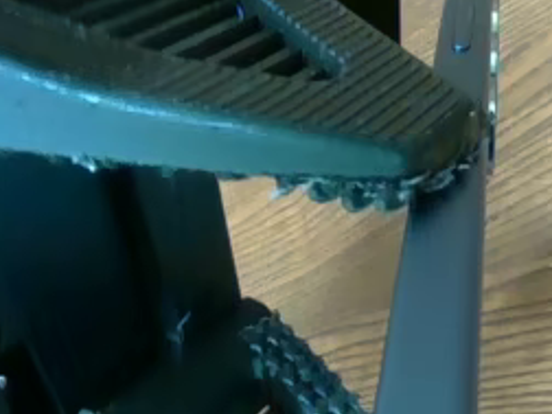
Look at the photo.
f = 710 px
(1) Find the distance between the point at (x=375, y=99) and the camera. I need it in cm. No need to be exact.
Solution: 8 cm
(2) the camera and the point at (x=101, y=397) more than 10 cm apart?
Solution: Yes
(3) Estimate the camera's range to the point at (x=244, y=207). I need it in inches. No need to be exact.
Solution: 20 in
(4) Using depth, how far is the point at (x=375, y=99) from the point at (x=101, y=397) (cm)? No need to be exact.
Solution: 11 cm
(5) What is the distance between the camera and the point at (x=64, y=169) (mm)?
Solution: 134 mm
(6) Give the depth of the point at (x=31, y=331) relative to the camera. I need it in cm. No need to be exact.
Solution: 14 cm
